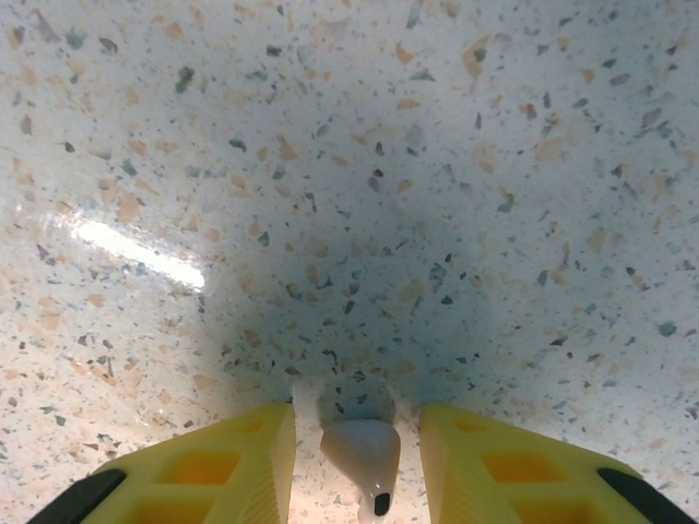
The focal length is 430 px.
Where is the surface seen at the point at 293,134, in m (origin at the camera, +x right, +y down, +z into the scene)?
(-0.010, -0.022, 0.072)

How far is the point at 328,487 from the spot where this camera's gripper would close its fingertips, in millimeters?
19

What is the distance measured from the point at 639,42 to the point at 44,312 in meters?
0.12

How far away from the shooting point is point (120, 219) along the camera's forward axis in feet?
0.25

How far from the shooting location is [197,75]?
6.8 centimetres

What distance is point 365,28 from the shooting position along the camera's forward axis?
0.07 metres

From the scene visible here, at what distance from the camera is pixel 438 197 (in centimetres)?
7.6

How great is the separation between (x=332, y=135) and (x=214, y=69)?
21 millimetres

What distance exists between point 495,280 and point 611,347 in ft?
0.10

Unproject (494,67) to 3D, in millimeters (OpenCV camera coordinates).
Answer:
(23, -32, 69)

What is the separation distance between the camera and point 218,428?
7.8 cm

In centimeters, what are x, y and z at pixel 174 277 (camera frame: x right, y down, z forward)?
(-3.3, 0.2, 8.0)

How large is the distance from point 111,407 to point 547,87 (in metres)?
0.10

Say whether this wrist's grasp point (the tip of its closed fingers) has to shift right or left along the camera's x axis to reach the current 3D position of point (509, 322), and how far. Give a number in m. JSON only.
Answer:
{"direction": "right", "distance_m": 0.030}

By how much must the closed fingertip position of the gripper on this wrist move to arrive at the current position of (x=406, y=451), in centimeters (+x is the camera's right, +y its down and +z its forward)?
(1.1, 0.7, 0.4)

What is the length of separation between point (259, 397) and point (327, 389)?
0.01 meters

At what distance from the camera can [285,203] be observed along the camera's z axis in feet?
0.25

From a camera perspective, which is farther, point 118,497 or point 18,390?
point 18,390

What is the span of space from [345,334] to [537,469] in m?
0.04

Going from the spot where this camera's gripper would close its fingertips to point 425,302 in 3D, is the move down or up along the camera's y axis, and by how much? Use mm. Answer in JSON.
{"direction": "up", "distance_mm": 27}

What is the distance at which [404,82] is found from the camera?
0.228 feet

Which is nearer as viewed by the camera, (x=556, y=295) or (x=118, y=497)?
(x=118, y=497)

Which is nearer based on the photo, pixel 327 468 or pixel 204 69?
pixel 204 69

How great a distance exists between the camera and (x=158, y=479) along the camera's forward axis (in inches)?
2.45

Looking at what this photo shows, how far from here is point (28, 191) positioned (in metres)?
0.07
